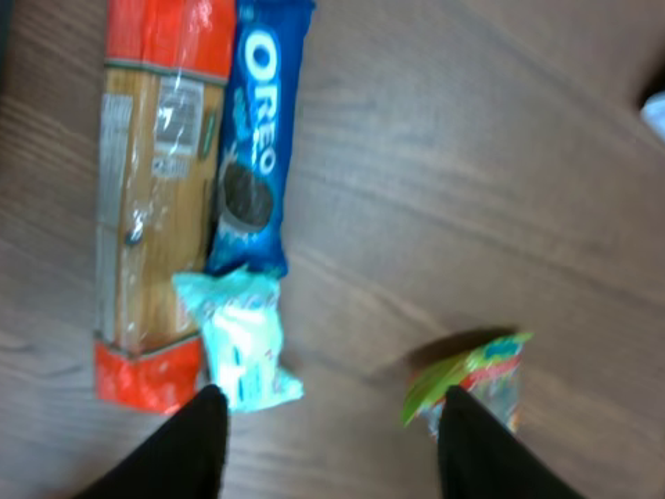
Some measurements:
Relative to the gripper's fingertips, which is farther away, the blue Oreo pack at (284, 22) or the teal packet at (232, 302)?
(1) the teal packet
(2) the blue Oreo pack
(2)
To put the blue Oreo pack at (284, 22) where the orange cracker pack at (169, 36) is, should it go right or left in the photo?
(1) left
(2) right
(1)
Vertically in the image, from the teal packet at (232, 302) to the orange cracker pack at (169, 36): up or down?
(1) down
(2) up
(2)
